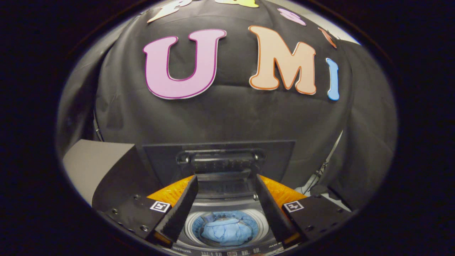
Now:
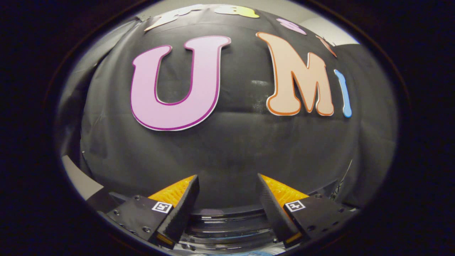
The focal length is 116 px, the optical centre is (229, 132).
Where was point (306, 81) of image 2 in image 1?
[288, 65]
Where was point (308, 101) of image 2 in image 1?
[287, 80]
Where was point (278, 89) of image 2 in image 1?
[260, 70]
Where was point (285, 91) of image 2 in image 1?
[266, 72]
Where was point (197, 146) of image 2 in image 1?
[199, 109]
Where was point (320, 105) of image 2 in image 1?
[300, 85]
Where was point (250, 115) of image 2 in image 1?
[238, 88]
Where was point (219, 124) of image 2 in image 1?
[216, 94]
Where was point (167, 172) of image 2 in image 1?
[176, 130]
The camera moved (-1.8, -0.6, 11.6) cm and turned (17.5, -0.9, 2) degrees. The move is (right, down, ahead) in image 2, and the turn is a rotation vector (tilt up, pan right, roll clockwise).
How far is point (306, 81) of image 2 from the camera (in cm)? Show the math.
In image 1: (288, 65)
Lens distortion: too large to triangulate
Depth by eye ≈ 24.6 cm
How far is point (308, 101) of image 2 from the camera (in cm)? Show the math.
In image 1: (287, 80)
Lens distortion: too large to triangulate
Depth by eye ≈ 25.8 cm
